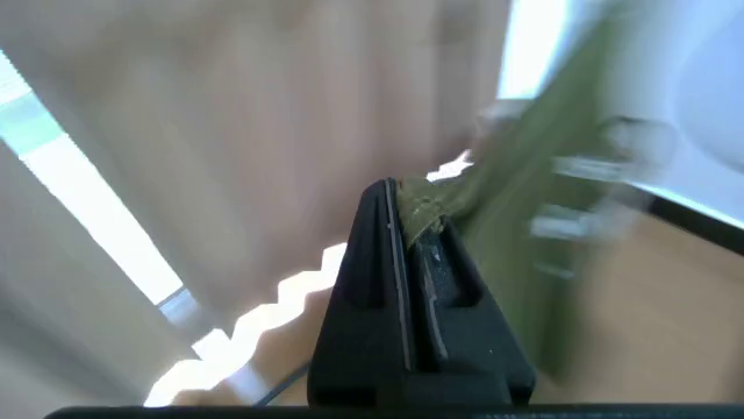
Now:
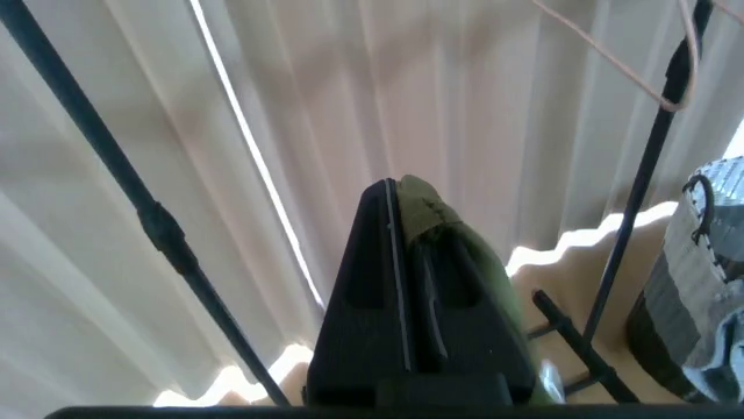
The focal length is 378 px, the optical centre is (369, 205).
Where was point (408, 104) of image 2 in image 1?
[239, 79]
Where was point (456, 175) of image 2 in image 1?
[305, 147]
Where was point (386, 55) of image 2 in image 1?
[201, 28]
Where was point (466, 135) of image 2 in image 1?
[306, 106]
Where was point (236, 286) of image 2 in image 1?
[80, 318]
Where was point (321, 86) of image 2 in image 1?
[131, 68]
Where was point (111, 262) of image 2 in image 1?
out of view
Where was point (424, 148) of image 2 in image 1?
[267, 124]
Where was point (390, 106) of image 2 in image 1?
[219, 84]
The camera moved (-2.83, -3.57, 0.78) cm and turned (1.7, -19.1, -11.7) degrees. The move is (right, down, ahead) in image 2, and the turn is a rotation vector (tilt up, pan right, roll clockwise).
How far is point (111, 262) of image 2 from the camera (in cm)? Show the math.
Same point in image 1: out of view, so can't triangulate
Estimated depth: about 75.9 cm
